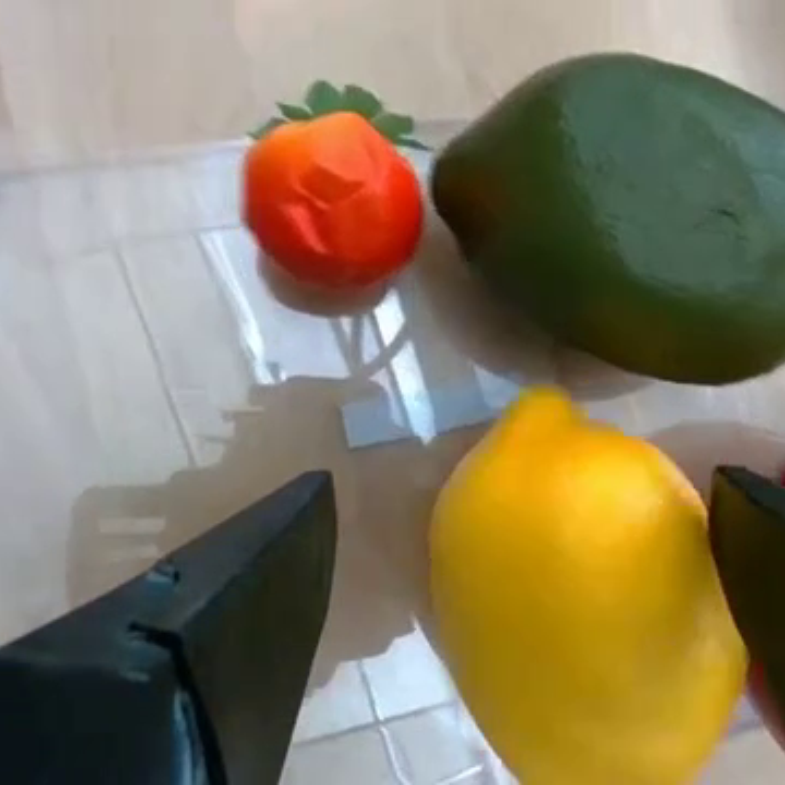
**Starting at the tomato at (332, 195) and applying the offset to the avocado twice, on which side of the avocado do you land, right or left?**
Right.

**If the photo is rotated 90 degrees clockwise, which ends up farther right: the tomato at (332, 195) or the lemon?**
The tomato.

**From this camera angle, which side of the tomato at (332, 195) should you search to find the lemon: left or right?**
Right.

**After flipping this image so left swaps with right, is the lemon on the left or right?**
Left.

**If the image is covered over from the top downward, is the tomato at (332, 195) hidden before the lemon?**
Yes.

